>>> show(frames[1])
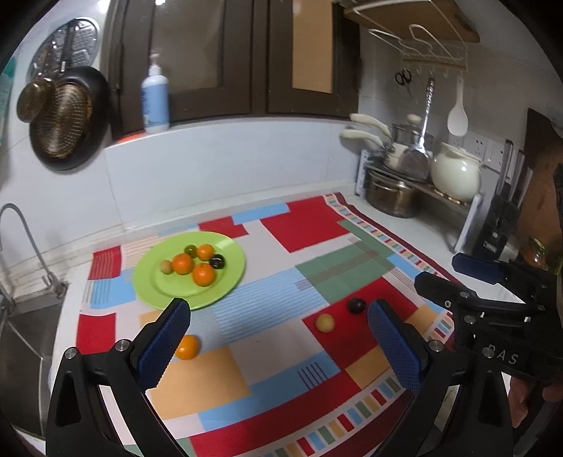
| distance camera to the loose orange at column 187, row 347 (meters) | 0.230 |
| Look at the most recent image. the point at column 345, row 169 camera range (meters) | 0.659 |
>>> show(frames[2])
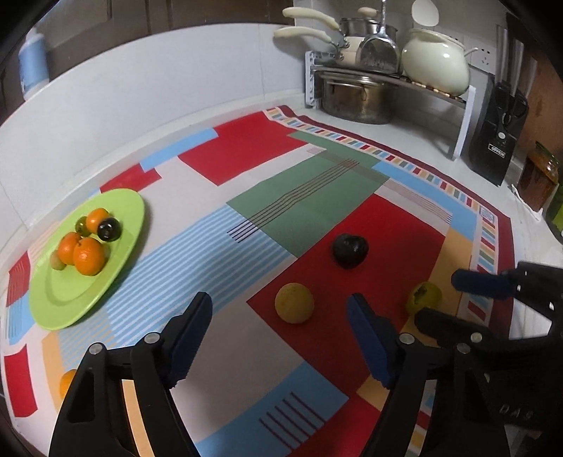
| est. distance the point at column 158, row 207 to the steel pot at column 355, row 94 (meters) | 0.444 |
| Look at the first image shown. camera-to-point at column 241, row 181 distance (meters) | 0.520 |
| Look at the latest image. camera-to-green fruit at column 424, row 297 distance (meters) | 0.118 |
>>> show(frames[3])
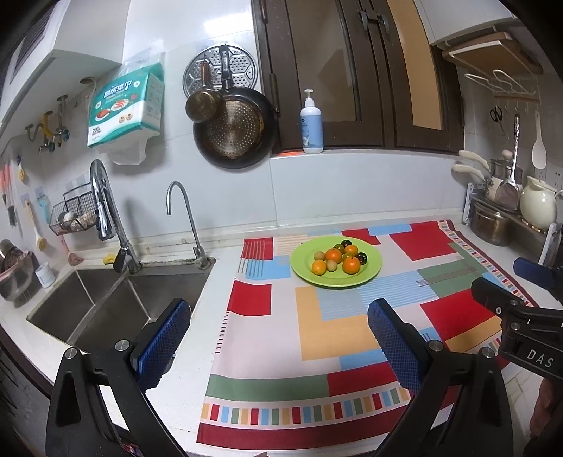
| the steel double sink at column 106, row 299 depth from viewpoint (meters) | 0.471 |
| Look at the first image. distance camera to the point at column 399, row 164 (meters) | 0.523 |
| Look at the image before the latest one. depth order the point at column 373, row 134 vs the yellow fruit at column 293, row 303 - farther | point at column 373, row 134 |
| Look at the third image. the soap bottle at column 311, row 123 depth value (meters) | 0.515 |
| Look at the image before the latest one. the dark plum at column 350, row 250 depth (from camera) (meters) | 0.154 |
